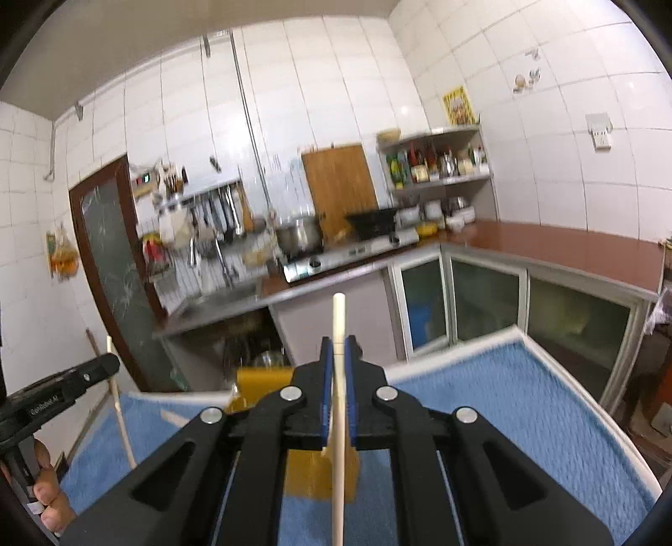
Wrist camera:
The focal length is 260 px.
Question: Range to the yellow wooden box seen at (x=263, y=384)? Give it in mm. No need to be exact. Write numbers in words.
Answer: two hundred eighty-one millimetres

Question: Can you tell how far pixel (x=221, y=322) is from the camera? Give it in mm. No need to be exact. Write numbers in words.
Answer: one thousand one hundred forty-four millimetres

Question: More than 500 millimetres between the camera and pixel (x=482, y=103)?
Answer: yes

Question: Roughly how far is the yellow wooden box seen at (x=263, y=384) from pixel (x=221, y=322) in the actual scene? Give it in mm. No need to be exact. Write numbers in words.
Answer: nine hundred eighty-five millimetres

Question: Tell me the distance between pixel (x=362, y=94) and pixel (x=494, y=82). Give it in mm. No need to be exact. Write numbers in words.
Answer: nine hundred sixty-seven millimetres

Question: what's the real distance pixel (x=482, y=103) to pixel (x=448, y=236)
Give it in mm. No need to be exact. Write numbers in words.
Answer: nine hundred twenty-eight millimetres

